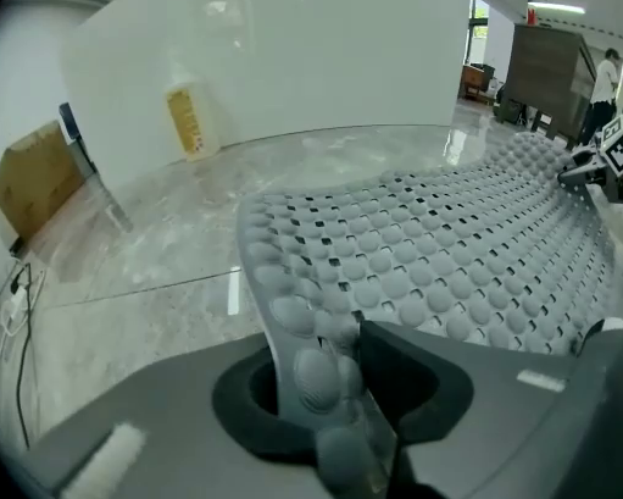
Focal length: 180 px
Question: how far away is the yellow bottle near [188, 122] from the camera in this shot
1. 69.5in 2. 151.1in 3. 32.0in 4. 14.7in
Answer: 4. 14.7in

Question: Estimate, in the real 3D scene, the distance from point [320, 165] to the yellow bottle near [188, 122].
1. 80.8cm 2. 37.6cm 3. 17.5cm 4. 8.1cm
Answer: 2. 37.6cm

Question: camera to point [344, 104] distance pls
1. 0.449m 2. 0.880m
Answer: 1. 0.449m

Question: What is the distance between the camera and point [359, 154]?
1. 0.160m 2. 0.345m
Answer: 2. 0.345m

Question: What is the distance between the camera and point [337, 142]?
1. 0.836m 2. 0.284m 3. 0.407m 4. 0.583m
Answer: 3. 0.407m

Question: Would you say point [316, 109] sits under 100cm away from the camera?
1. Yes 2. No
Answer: 1. Yes

